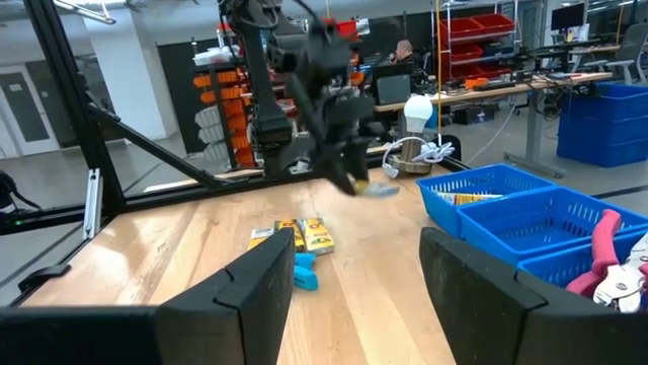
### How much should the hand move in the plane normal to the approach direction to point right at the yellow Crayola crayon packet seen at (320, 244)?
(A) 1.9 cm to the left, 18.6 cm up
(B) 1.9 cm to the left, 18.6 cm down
(B) 1.9 cm to the left, 18.6 cm down

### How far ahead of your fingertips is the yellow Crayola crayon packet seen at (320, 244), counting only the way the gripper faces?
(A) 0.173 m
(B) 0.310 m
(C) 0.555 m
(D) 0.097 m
(B) 0.310 m

